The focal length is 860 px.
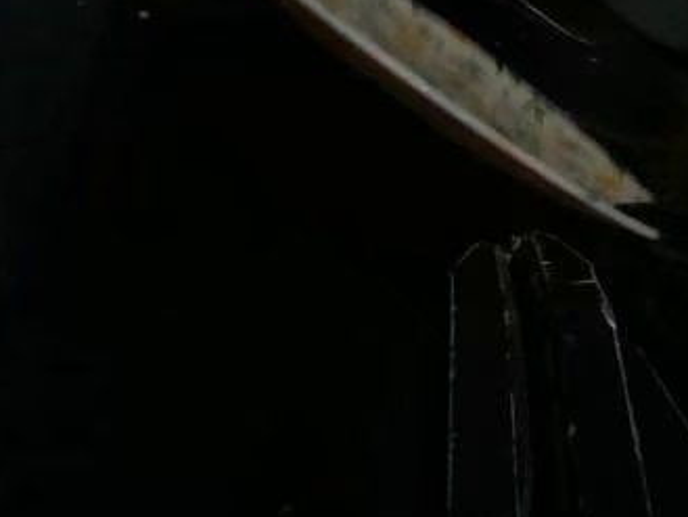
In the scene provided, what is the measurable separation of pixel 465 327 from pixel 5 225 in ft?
0.49

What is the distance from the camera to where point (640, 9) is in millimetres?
535

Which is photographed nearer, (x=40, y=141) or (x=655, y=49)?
(x=40, y=141)

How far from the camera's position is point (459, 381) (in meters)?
0.08

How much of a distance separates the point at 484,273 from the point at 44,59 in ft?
0.64

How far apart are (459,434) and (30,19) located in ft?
0.76

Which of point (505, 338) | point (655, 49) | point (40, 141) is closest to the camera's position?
point (505, 338)

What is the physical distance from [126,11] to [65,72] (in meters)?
0.04

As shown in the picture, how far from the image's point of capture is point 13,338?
18.4 centimetres

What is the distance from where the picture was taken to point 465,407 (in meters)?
0.07

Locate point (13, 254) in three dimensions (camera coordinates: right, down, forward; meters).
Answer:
(-0.072, -0.001, 0.199)

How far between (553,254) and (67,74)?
7.71 inches

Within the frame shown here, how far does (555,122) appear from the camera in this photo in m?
0.29

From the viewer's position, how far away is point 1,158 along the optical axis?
0.22 meters

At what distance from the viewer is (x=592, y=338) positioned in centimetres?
7.9

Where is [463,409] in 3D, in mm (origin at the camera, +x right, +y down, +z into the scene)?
(10, 13, 74)

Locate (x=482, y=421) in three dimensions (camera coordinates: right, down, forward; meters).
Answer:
(0.012, 0.014, 0.073)

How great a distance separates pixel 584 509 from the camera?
66mm

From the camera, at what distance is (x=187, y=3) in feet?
1.01

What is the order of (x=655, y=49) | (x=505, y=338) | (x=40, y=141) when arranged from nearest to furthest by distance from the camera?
(x=505, y=338)
(x=40, y=141)
(x=655, y=49)
